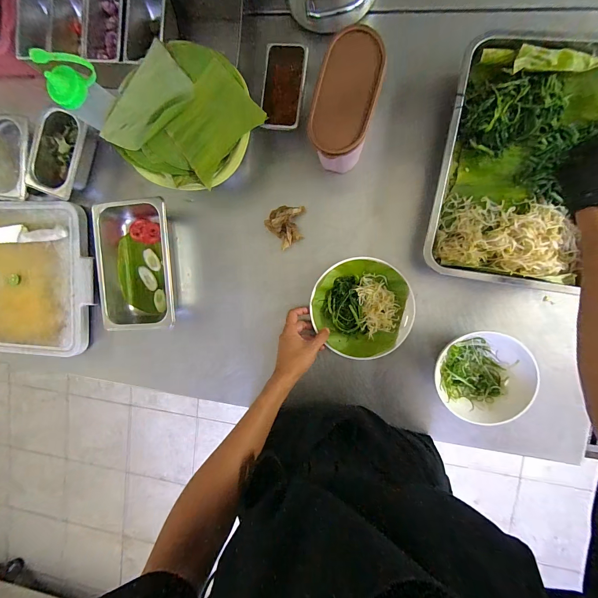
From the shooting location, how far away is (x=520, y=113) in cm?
49.5

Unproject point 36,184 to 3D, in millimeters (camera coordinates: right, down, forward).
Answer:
(-546, -239, 618)

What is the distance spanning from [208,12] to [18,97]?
554 millimetres

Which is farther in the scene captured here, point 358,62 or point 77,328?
point 77,328

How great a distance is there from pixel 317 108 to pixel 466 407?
580 millimetres

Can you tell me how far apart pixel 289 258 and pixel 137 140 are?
33.6 cm

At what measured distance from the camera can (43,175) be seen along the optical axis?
24.72 inches

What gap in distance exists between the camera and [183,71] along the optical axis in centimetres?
50.5

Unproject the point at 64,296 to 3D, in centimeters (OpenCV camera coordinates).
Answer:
(-51.8, -0.6, 65.3)

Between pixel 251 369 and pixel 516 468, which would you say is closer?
pixel 251 369

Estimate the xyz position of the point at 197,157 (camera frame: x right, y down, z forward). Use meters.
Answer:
(-0.181, -0.252, 0.530)

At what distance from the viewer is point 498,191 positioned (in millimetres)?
535

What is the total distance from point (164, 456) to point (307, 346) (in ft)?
4.952

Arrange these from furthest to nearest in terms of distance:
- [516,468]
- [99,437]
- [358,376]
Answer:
[99,437]
[516,468]
[358,376]

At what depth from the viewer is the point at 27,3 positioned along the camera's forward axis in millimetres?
556

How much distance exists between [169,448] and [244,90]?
67.21 inches

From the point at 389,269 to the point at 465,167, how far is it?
0.223m

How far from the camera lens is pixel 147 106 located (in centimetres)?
51.1

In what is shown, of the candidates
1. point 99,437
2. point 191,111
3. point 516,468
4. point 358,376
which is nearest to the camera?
point 191,111

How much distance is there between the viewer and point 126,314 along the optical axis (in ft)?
2.122

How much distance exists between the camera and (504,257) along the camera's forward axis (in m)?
0.524

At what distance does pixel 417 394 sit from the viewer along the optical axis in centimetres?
58.7
